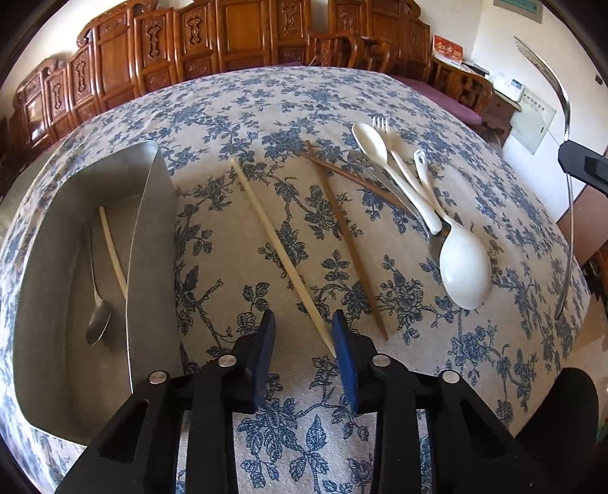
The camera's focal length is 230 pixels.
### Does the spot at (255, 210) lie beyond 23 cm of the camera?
no

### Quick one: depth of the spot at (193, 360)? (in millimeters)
about 112 mm

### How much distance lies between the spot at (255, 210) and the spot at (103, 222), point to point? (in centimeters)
about 14.9 cm

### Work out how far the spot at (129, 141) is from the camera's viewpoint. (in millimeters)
about 246 mm

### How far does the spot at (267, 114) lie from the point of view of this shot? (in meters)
about 0.274 m

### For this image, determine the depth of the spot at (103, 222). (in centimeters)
about 15.5 cm

